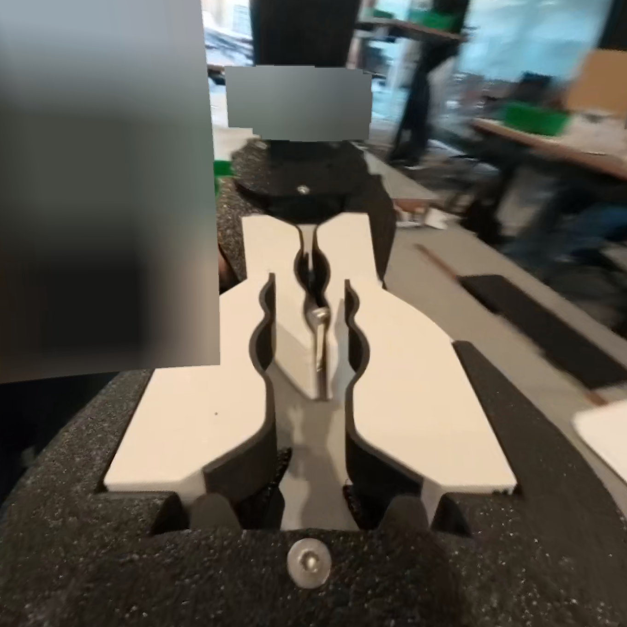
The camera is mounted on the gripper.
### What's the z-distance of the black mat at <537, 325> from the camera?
Approx. 0.543 m.

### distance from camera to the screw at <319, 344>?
Approx. 0.147 m.

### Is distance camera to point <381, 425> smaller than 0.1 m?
Yes.

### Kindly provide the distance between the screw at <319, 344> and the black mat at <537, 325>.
Approx. 0.512 m.

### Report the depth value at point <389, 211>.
Approx. 0.186 m.

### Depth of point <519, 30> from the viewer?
Approx. 4.418 m.

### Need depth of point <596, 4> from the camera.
Approx. 3.762 m.

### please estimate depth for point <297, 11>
Approx. 0.138 m.

